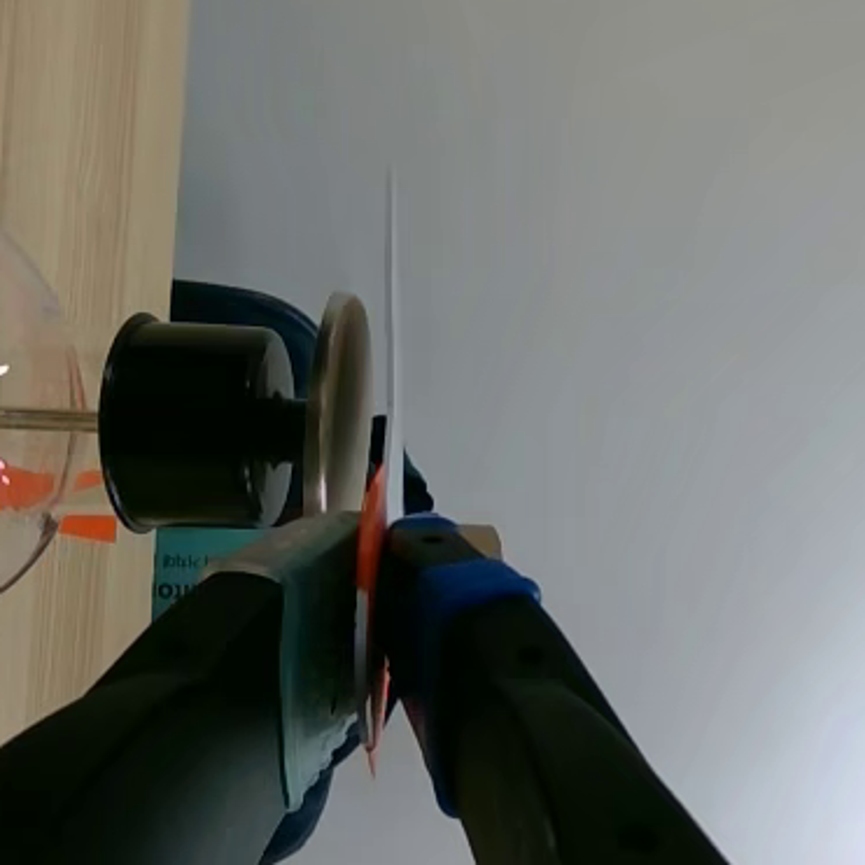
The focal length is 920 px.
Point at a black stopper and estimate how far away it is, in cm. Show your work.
Pixel: (199, 411)
Opposite edges: (201, 325), (201, 525)
Apparent span = 525 − 325 = 200 px
Real span ≈ 3.5 cm
Depth = focal length × real span ÷ apparent span = 920 × 3.5 ÷ 200 = 16.1 cm
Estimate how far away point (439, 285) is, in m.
0.960
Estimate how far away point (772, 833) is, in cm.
159.5
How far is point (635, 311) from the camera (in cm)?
97.3
